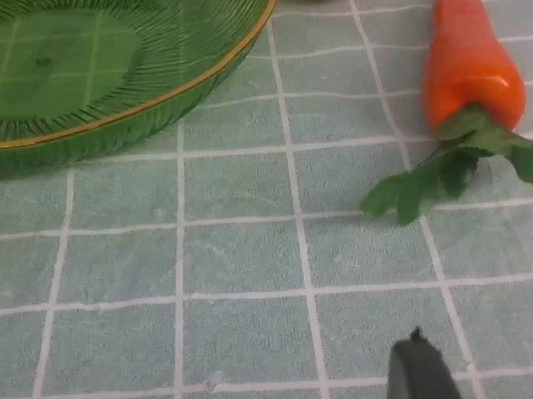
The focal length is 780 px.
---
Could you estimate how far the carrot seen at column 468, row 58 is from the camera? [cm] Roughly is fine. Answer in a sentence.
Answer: The depth is 32 cm.
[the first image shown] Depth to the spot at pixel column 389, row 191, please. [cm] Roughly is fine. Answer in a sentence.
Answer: It's 30 cm away.
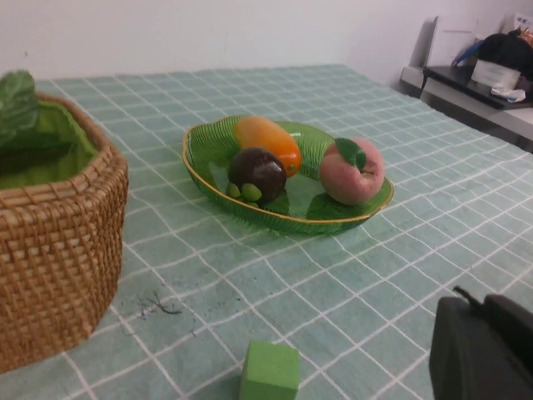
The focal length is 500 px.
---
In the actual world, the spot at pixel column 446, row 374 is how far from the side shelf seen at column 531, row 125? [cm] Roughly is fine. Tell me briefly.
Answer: approx 133 cm
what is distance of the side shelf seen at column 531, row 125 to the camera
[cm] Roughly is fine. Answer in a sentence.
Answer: The depth is 125 cm.
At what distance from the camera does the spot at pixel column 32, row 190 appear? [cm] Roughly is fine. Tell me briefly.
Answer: Roughly 29 cm.
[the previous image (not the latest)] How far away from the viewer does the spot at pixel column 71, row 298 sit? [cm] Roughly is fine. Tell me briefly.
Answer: Around 28 cm.
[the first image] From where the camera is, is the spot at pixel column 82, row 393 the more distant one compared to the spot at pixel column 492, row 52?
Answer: No
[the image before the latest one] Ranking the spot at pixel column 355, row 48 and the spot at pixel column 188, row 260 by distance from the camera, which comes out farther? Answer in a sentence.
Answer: It would be the spot at pixel column 355, row 48.
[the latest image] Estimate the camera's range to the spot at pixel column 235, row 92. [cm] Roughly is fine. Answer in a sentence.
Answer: The depth is 94 cm.
